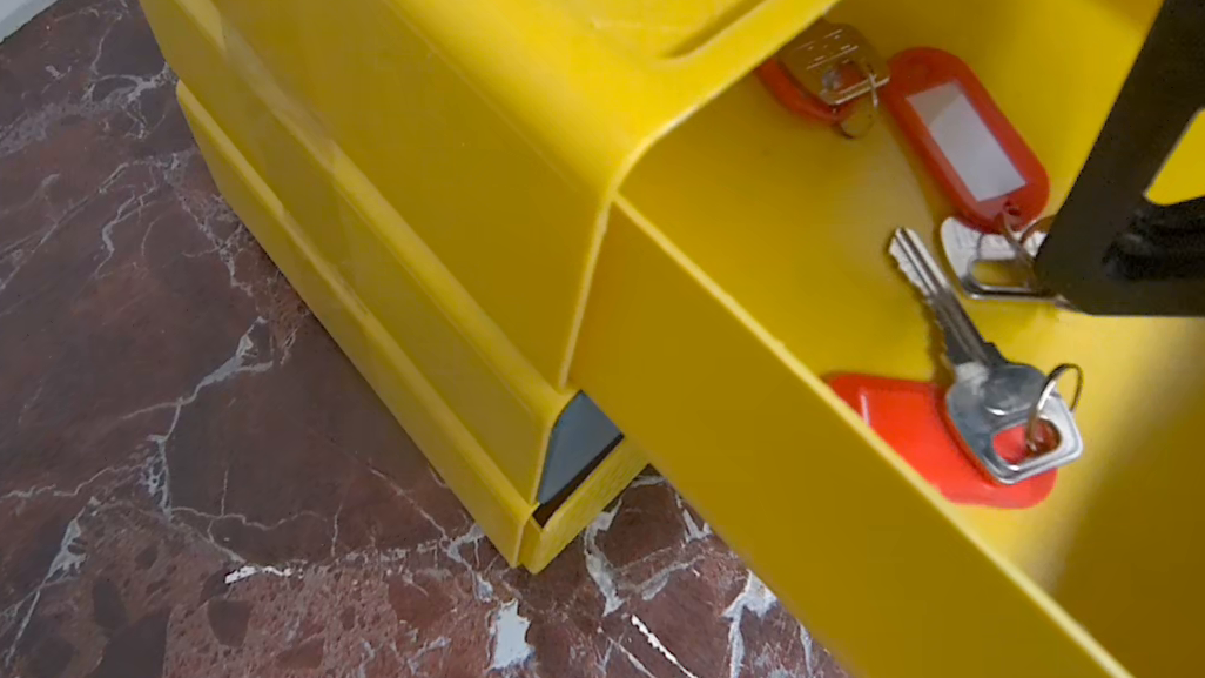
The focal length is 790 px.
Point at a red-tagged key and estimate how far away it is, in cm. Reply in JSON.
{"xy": [973, 150], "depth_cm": 18.1}
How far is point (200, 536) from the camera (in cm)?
29.3
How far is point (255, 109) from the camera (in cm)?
21.7
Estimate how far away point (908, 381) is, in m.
0.16
